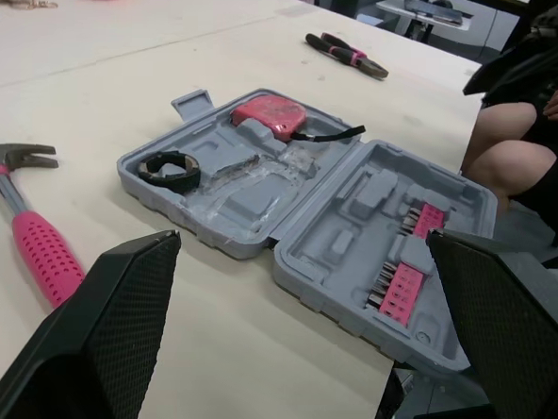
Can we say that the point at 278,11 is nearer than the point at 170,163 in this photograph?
No

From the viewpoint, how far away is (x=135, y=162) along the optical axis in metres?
0.268

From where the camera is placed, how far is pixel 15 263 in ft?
0.651

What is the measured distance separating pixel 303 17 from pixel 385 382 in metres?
0.729

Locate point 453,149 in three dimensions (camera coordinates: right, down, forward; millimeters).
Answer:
(203, -70, 424)

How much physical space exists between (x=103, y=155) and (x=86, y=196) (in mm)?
52

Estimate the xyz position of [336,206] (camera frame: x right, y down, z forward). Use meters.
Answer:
(0.043, -0.002, 0.273)

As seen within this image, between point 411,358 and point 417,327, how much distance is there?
0.024 metres

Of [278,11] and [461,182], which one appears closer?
[461,182]

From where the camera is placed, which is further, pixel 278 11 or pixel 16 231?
pixel 278 11

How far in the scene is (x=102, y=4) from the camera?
22.05 inches

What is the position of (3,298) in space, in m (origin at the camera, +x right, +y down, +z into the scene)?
(-0.141, 0.046, 0.184)

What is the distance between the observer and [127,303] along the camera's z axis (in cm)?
6.8

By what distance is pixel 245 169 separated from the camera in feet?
0.975

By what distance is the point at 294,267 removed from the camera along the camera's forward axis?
0.210 meters

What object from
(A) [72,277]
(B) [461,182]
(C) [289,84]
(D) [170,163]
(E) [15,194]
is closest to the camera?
(A) [72,277]

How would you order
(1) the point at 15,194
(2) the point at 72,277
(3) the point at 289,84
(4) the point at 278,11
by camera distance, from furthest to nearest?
(4) the point at 278,11
(3) the point at 289,84
(1) the point at 15,194
(2) the point at 72,277

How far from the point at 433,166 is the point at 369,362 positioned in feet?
0.657

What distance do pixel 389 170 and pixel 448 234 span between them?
10.07 inches

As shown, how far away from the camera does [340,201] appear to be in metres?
0.276

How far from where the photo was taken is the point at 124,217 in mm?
243

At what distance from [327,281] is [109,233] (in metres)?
0.139

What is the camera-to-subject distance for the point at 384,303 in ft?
0.677
